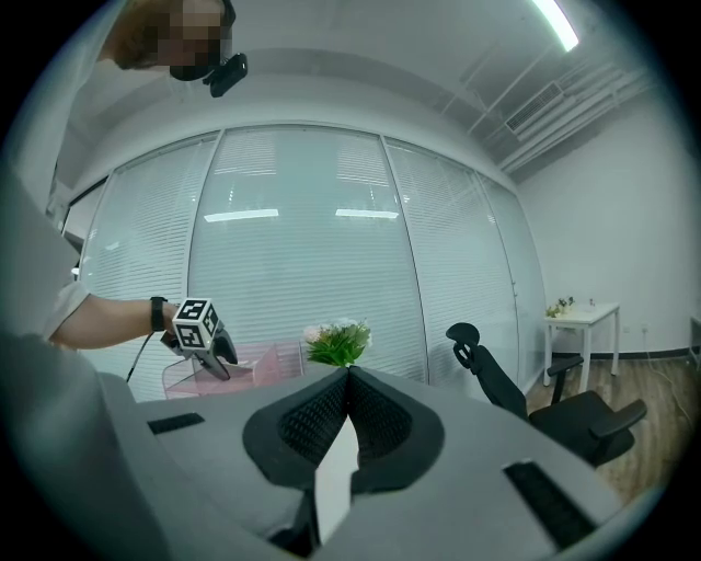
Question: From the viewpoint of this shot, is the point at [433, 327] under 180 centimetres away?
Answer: yes

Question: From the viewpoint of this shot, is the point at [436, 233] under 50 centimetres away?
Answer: no

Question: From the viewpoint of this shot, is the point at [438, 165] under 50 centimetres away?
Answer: no

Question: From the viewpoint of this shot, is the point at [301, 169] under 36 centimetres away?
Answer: no

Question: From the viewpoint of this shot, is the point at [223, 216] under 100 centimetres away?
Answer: yes

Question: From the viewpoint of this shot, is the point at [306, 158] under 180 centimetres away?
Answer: yes

